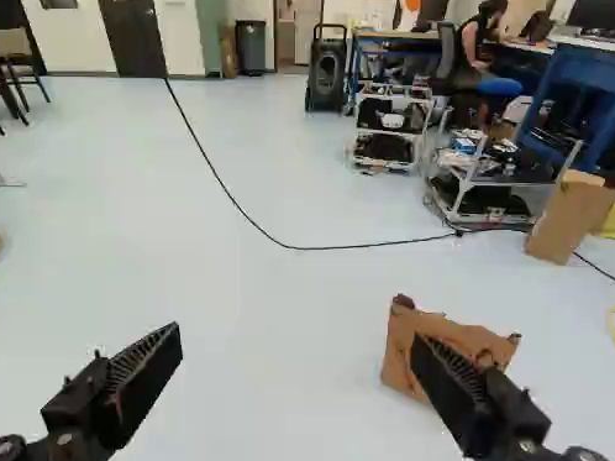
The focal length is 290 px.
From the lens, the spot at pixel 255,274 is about one hundred forty-seven centimetres away.
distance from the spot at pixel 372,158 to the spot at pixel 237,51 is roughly five hundred nine centimetres
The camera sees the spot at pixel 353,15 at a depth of six hundred two centimetres.
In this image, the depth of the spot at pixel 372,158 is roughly two hundred fifty-five centimetres.
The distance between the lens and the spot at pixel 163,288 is one hundred thirty-four centimetres.
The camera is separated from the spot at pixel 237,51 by six hundred twenty-three centimetres.
